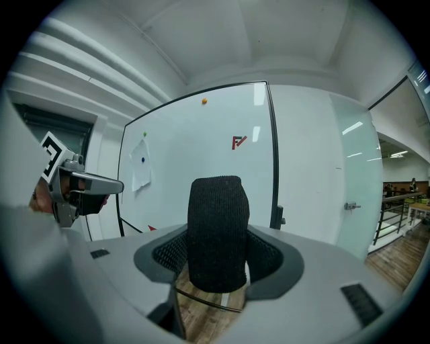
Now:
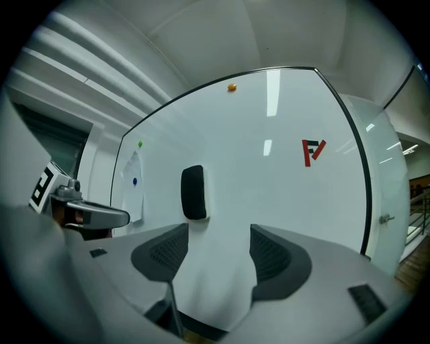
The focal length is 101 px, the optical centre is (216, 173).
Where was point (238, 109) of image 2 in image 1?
[205, 117]
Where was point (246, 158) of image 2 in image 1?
[205, 145]
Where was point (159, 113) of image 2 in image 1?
[156, 112]
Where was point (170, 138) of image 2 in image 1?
[167, 132]
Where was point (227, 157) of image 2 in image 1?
[197, 145]
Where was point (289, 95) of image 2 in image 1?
[235, 108]
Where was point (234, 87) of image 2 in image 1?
[206, 101]
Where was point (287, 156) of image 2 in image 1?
[223, 144]
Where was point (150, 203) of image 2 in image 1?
[155, 172]
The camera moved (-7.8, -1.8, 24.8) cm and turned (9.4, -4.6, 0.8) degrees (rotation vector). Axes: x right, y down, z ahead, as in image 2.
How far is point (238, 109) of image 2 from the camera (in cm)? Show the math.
In image 1: (205, 117)
Lens distortion: too large to triangulate
Depth by eye ≈ 24.2 cm
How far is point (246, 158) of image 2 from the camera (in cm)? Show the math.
In image 1: (205, 145)
Lens distortion: small
Corrected for the turn = (205, 145) rotated by (-9.4, 4.6, -0.8) degrees = (213, 162)
Shift in x = 213 − 246 = -33 px
Pixels from centre = 213 − 216 = -3 px
Depth = (focal length × move right − pixels from centre × move ahead) ÷ shift = (101 × (-7.8) − (-3) × 24.8) ÷ (-33) = (-787.8 − (-74.4)) ÷ (-33) = -713.4 ÷ (-33) = 21.6 cm
